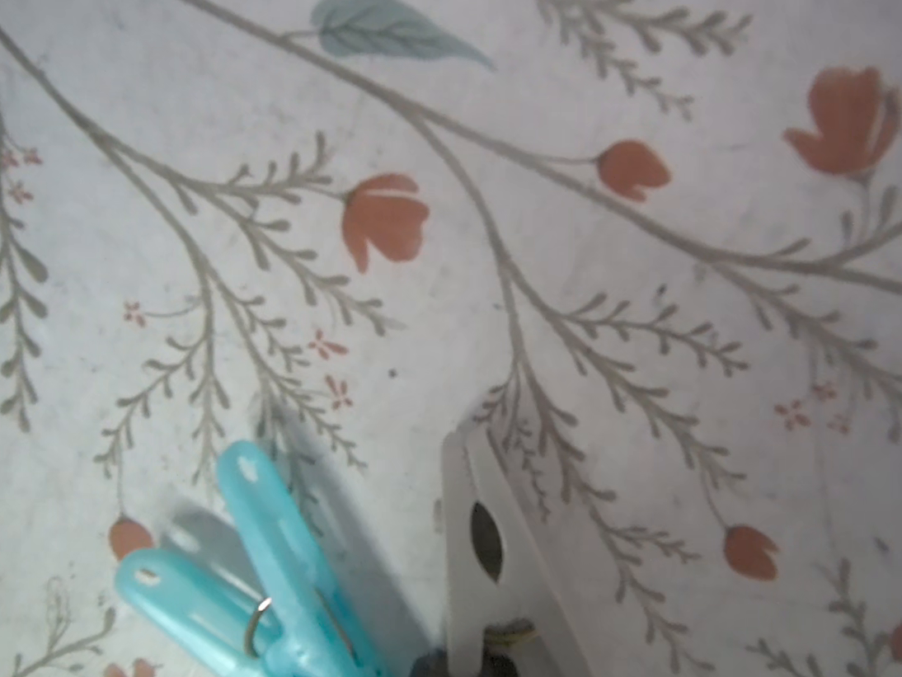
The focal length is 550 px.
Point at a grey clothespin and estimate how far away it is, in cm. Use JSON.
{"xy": [486, 552], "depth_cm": 9.6}
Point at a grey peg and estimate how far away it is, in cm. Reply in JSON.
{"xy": [534, 602], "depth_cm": 9.6}
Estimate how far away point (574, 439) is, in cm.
9.4
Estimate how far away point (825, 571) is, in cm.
9.1
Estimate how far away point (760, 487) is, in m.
0.091
